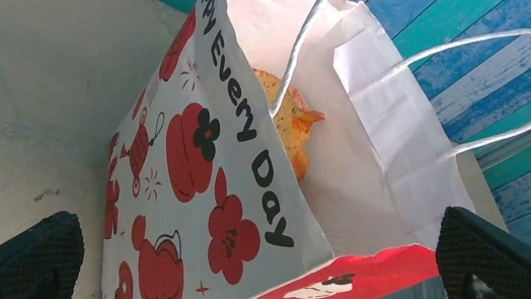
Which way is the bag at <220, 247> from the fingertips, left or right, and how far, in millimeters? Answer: About 19 millimeters left, I think.
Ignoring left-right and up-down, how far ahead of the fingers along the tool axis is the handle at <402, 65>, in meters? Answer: Roughly 0.200 meters ahead of the tips.
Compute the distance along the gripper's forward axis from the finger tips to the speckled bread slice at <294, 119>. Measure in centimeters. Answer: 21.5 centimeters forward.
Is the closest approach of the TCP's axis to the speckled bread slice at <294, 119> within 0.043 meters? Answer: no
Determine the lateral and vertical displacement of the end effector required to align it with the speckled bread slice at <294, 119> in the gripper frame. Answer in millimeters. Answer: Move 29 millimeters right and 96 millimeters down.
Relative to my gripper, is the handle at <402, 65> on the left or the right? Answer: I'd say right.
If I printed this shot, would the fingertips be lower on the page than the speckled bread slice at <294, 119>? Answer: Yes.
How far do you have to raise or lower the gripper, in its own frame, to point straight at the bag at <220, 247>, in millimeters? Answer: The TCP, moving up or down in the gripper's frame to center on the bag at <220, 247>, needs to go 81 millimeters down.
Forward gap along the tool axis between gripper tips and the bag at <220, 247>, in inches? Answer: Around 2.6 inches forward.
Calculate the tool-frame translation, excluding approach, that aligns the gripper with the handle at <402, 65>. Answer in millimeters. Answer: Move the gripper 106 millimeters right and 41 millimeters down.
